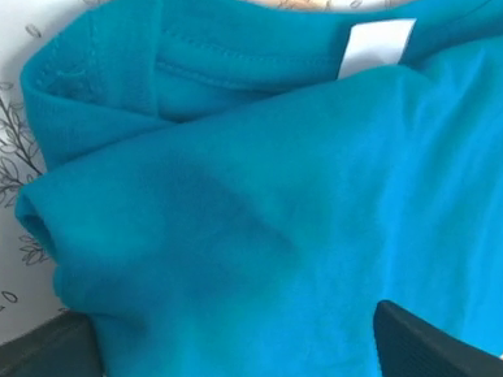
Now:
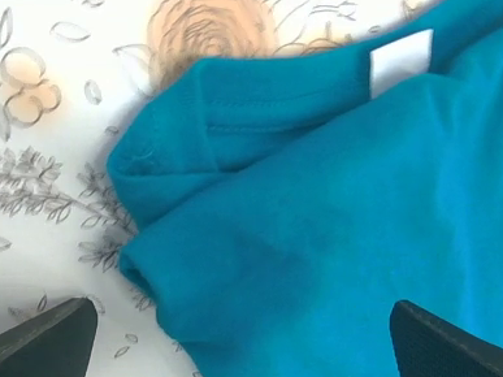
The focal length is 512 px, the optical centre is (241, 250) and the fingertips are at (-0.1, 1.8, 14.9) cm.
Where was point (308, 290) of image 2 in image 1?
[232, 274]
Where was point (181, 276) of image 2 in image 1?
[94, 234]
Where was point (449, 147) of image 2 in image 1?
[405, 149]
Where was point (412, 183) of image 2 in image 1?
[361, 180]
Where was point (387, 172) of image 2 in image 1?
[340, 162]
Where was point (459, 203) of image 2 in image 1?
[396, 211]
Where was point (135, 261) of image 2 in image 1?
[38, 207]
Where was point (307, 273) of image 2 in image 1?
[235, 255]
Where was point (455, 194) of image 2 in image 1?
[395, 201]
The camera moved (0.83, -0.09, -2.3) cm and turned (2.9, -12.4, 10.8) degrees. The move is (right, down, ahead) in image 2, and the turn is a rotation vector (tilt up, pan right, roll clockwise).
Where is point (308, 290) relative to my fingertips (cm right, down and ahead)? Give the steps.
Match in image 1: (232, 274)
Lens distortion: small
Without the rotation = (232, 274) rotated by (-2.9, 12.4, -10.8) degrees = (351, 291)
Disparity in x = 351 - 308 = 43 px
Pixels from centre = 351 - 241 = 110 px
Depth = (focal length * move right - pixels from centre * move ahead) / disparity = (512 * 0.83 - 110 * (-2.3)) / 43 = (424.96 - (-253)) / 43 = 677.96 / 43 = 15.8 cm
Right of the camera = (x - centre x) * depth / focal length = (308 - 241) * 15.8 / 512 = 2.1 cm
Down from the camera = (y - centre y) * depth / focal length = (290 - 250) * 15.8 / 512 = 1.2 cm
From the fingertips = (right, down, depth) - fingertips = (2.1, 1.2, 15.8) - (-0.1, 1.8, 14.9) = (2.2, -0.6, 0.9) cm
Would closing now pinch that exact spot? maybe
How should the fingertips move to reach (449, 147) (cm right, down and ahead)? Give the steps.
Match in image 1: (405, 149)
Lens distortion: small
Without the rotation = (405, 149) rotated by (-2.9, 12.4, -10.8) degrees = (513, 125)
Disparity in x = 513 - 449 = 64 px
Pixels from centre = 513 - 241 = 272 px
Depth = (focal length * move right - pixels from centre * move ahead) / disparity = (512 * 0.83 - 272 * (-2.3)) / 64 = (424.96 - (-625.6)) / 64 = 1050.56 / 64 = 16.4 cm
Right of the camera = (x - centre x) * depth / focal length = (449 - 241) * 16.4 / 512 = 6.7 cm
Down from the camera = (y - centre y) * depth / focal length = (147 - 250) * 16.4 / 512 = -3.3 cm
From the fingertips = (right, down, depth) - fingertips = (6.7, -3.3, 16.4) - (-0.1, 1.8, 14.9) = (6.8, -5.1, 1.5) cm
Would closing now pinch that exact spot? no
